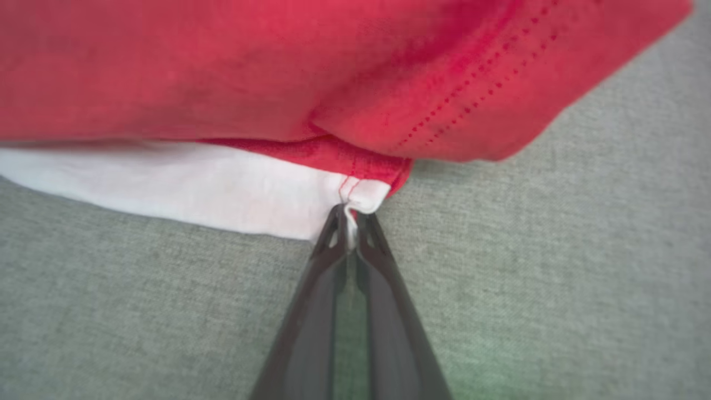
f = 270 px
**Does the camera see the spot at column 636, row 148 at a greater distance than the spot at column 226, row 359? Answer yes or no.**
yes

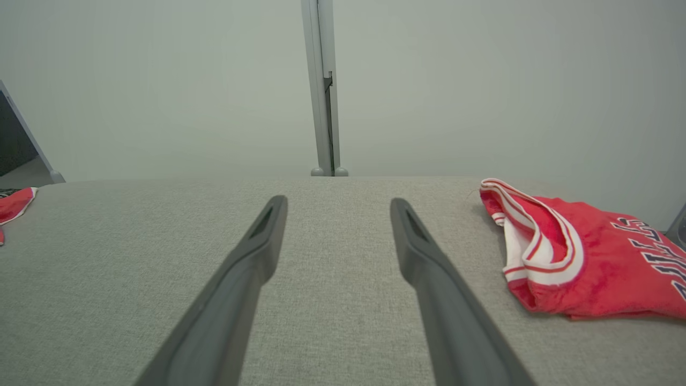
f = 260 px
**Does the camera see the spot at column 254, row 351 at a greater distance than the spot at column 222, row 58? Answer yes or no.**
no

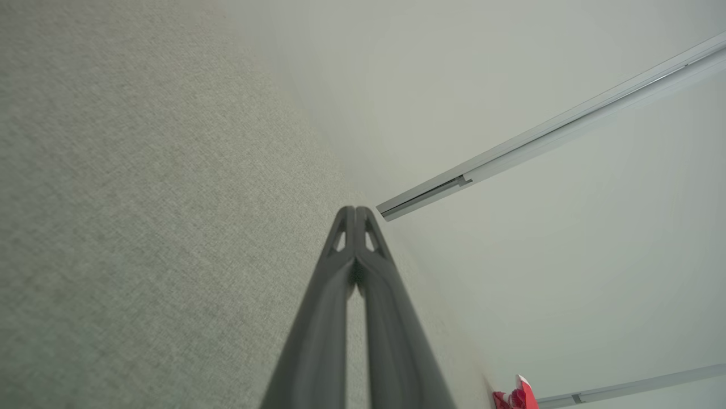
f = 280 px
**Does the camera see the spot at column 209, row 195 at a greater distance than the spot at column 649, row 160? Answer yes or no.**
no

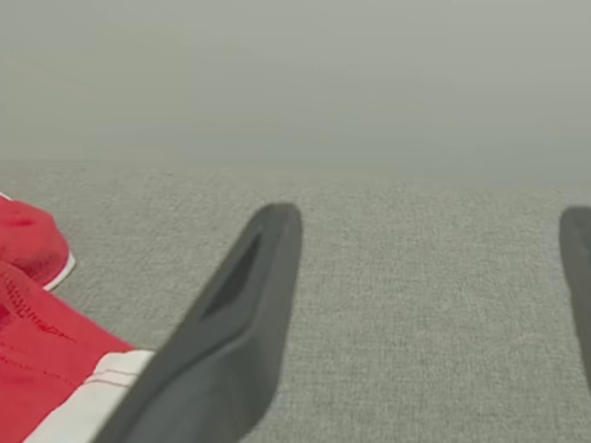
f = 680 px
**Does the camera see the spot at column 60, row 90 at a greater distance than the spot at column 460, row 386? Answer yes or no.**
yes

